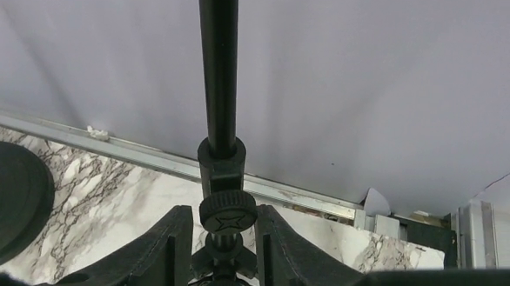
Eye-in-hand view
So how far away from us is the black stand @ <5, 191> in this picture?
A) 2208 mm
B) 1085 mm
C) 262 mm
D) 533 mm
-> C
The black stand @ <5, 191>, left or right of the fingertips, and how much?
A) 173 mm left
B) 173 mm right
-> A
